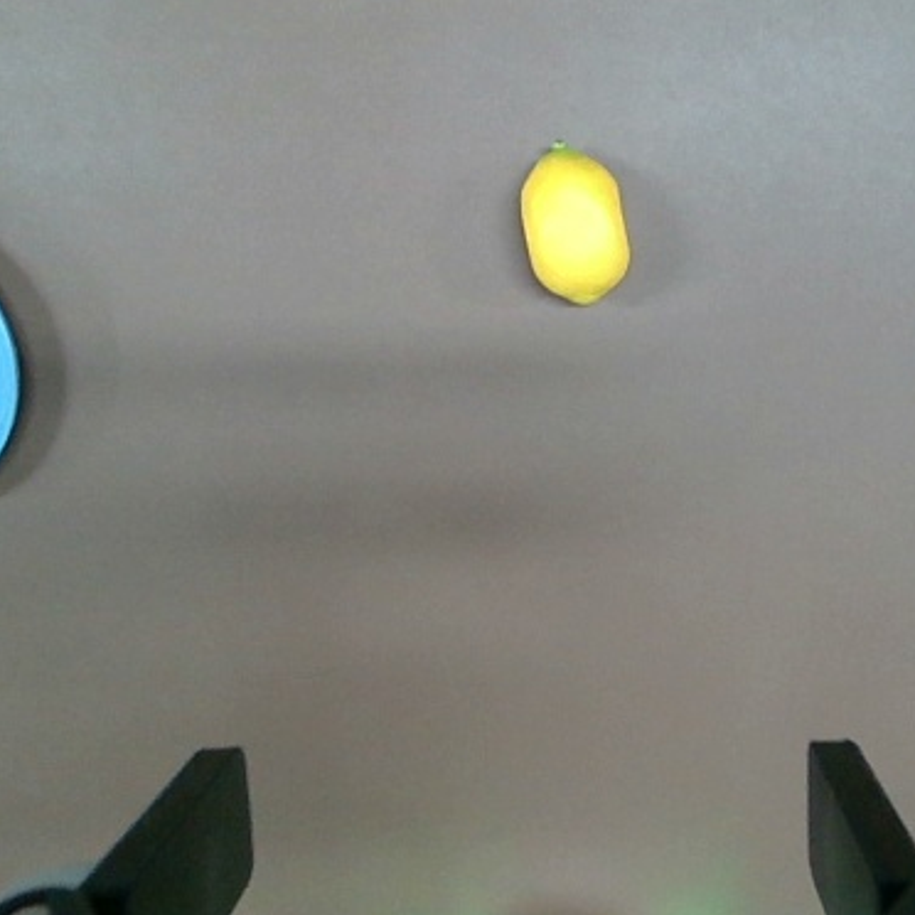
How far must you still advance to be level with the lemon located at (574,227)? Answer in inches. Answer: 14.7
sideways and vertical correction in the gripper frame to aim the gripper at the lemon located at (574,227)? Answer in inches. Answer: 0.1 right and 4.6 up
